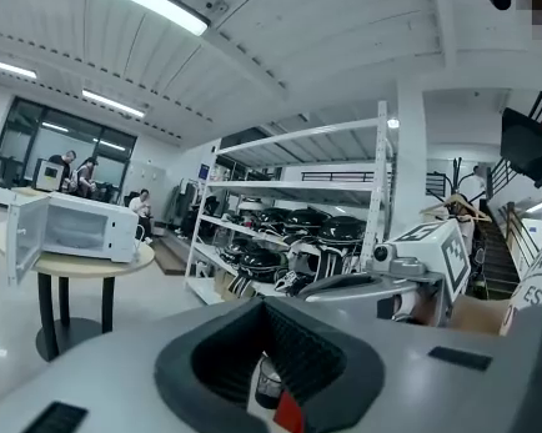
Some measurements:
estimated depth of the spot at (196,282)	2.41 m
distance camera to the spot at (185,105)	3.19 m
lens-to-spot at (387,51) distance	1.38 m
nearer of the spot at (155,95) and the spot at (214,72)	the spot at (214,72)
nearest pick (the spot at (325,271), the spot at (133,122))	the spot at (325,271)
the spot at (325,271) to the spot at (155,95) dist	4.09 m
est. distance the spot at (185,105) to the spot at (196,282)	3.29 m
